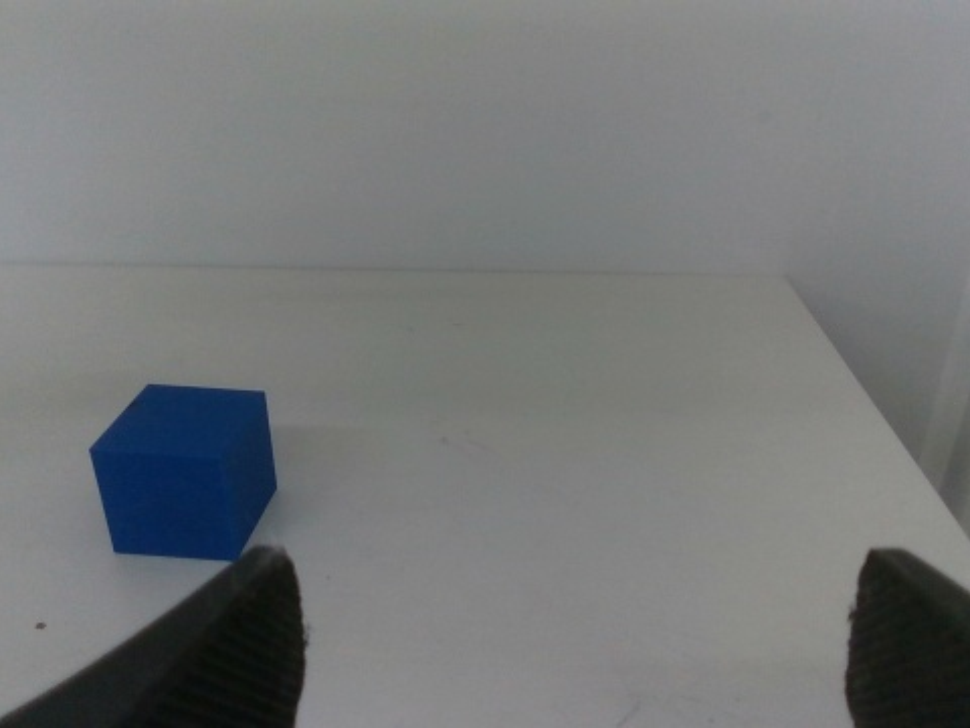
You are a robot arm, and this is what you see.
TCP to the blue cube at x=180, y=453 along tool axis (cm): 21.3
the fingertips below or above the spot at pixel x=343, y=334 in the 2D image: below
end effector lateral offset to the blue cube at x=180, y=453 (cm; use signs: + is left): 14.0
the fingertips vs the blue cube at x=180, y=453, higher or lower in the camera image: lower
